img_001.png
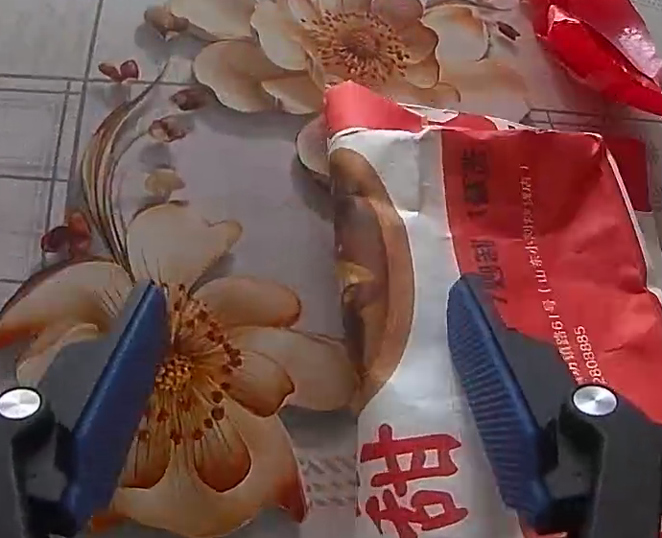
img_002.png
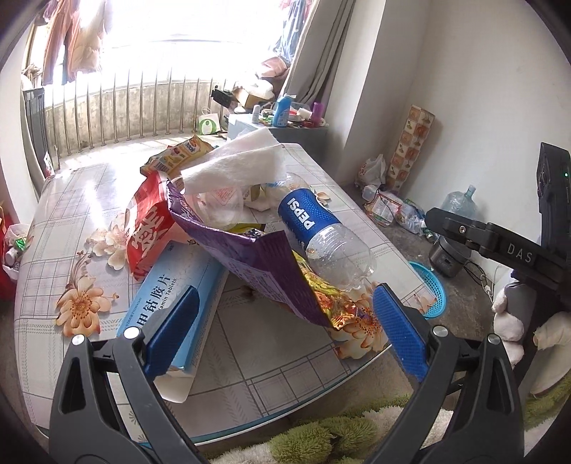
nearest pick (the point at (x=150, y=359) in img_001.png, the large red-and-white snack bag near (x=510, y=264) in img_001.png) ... point at (x=150, y=359) in img_001.png
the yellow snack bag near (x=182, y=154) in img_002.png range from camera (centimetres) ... 28.0
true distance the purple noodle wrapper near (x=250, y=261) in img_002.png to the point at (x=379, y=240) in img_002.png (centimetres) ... 32.8
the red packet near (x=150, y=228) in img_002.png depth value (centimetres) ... 20.8
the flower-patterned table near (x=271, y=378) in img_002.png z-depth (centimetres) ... 16.7
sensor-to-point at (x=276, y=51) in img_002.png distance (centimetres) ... 163.3
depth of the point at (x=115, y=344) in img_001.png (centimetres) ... 9.4
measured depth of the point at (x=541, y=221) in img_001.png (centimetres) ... 15.1
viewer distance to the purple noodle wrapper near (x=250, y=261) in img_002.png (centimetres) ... 10.0
